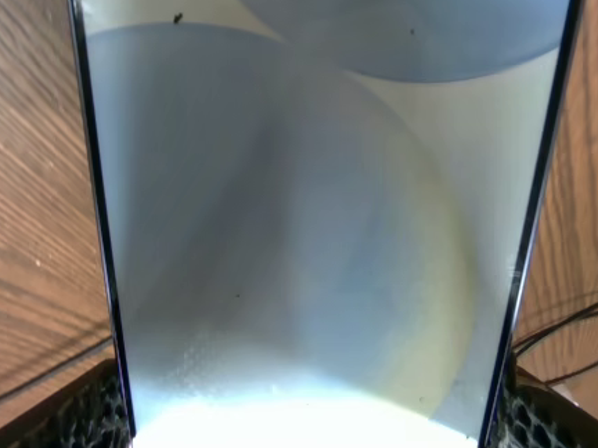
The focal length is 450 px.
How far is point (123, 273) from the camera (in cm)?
8.0
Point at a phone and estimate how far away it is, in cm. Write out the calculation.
Position in the image: (321, 112)
Endpoints: (98, 224), (535, 224)
Size in the image = 535 - 98 = 437 px
Real size ≈ 7.5 cm
Distance = focal length · real size / size in the image = 450 · 7.5 / 437 = 7.7 cm
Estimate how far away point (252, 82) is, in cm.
7.0
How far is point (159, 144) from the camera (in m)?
0.072
